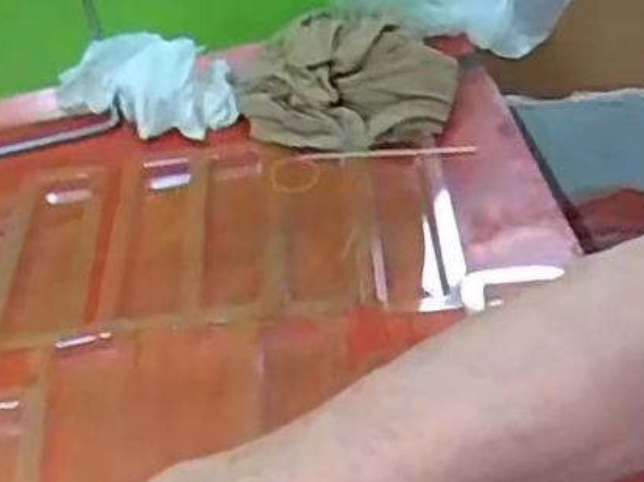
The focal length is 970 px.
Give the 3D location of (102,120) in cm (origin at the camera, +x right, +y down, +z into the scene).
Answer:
(-13.3, -7.3, 59.0)

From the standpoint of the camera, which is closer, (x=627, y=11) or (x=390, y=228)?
(x=390, y=228)

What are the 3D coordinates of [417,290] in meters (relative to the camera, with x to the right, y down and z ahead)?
(0.042, 0.022, 0.432)

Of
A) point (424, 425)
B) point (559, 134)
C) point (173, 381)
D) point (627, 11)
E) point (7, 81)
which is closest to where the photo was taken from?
point (424, 425)

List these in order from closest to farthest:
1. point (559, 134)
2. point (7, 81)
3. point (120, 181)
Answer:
point (120, 181)
point (7, 81)
point (559, 134)

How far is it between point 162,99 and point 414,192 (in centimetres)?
16.5

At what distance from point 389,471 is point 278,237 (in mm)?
230

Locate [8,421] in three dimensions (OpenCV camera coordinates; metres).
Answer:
(-0.129, 0.075, 0.403)

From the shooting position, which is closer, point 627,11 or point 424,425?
point 424,425

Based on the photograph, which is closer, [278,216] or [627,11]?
[278,216]

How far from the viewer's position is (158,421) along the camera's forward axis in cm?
39.4

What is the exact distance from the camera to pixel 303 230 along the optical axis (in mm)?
490

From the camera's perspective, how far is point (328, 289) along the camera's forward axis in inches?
17.63

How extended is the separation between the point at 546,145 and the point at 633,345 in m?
0.429

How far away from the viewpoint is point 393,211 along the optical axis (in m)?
0.477

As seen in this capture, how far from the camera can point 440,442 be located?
0.273 m

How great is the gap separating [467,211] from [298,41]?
15.8 centimetres

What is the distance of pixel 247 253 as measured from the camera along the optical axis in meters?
0.481

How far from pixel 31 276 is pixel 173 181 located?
0.303 ft

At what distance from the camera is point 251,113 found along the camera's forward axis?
54.9 cm

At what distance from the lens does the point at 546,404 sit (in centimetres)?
27.3

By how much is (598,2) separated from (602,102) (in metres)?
0.499

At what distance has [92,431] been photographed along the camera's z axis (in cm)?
39.7
